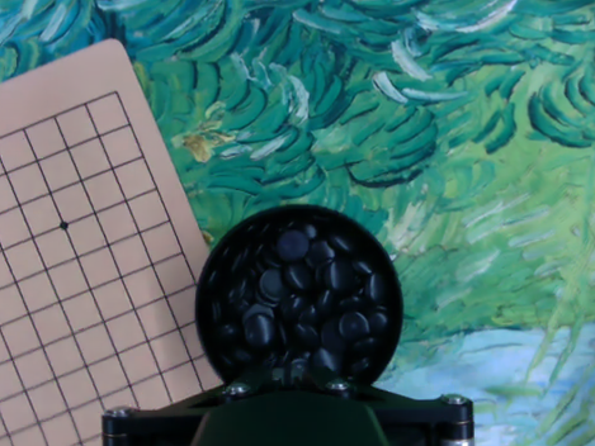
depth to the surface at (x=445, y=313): 15.7 in
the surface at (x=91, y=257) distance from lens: 15.5 in
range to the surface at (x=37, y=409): 15.5 in
